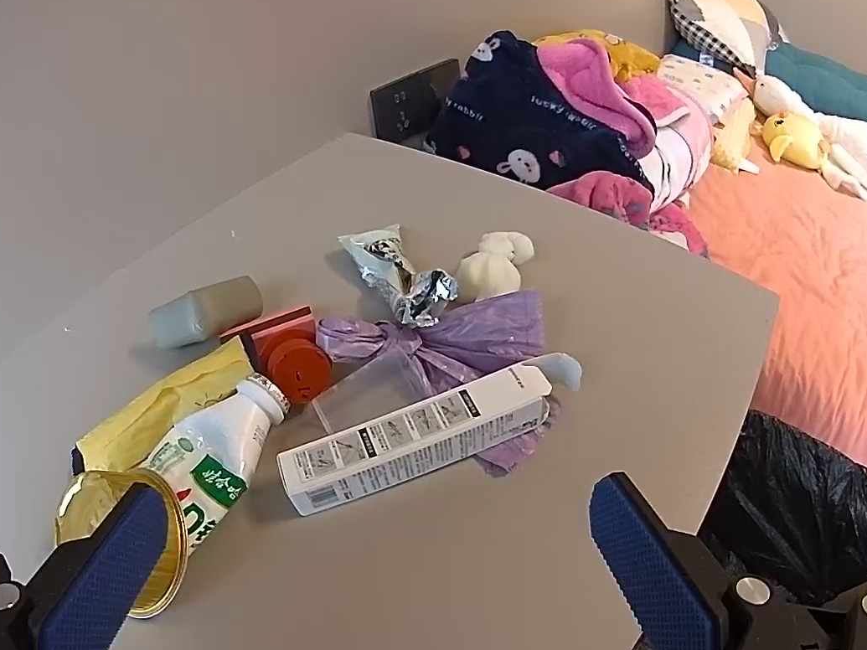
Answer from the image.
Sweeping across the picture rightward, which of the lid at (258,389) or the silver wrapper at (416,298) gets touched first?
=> the lid
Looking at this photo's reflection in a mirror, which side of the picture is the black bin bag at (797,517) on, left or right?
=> left
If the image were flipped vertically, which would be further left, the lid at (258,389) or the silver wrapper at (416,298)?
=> the lid
